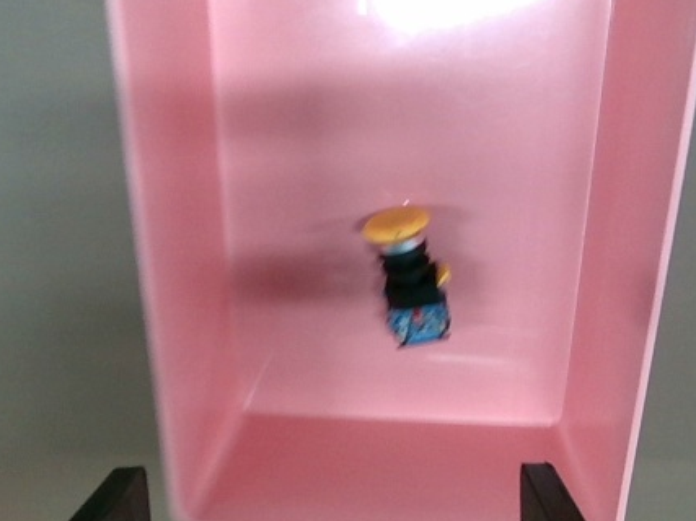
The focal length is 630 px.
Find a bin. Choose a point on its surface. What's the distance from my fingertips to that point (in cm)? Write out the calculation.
Where the fingertips would meet: at (335, 476), depth ≈ 16.4 cm
Bin: at (675, 179), depth ≈ 26.9 cm
Forward = object depth − fingertip depth = 26.9 − 16.4 = 10.5 cm
Right of the fingertips ≈ 13.9 cm
Down from the fingertips ≈ -8.8 cm
Total distance = √(forward² + right² + down²) = √(10.5² + 13.9² + (-8.8)²) = 19.5 cm
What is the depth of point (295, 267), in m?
0.397
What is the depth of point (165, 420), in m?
0.328
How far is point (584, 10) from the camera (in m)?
0.331
